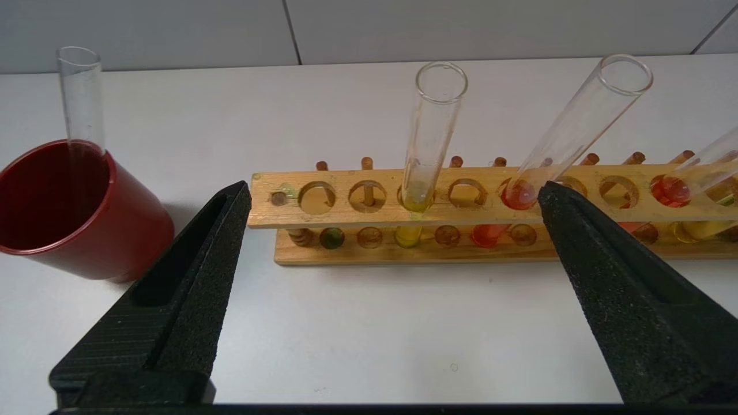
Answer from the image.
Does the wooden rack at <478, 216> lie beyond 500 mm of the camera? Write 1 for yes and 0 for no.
0
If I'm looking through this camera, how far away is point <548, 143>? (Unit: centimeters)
Around 17.8 cm.
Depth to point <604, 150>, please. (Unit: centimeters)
Around 34.6 cm.
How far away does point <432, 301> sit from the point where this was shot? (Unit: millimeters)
Around 288 mm.
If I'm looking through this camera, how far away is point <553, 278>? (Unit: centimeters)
Around 29.3 cm.
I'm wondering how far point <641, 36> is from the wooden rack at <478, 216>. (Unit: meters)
Around 0.312 m.
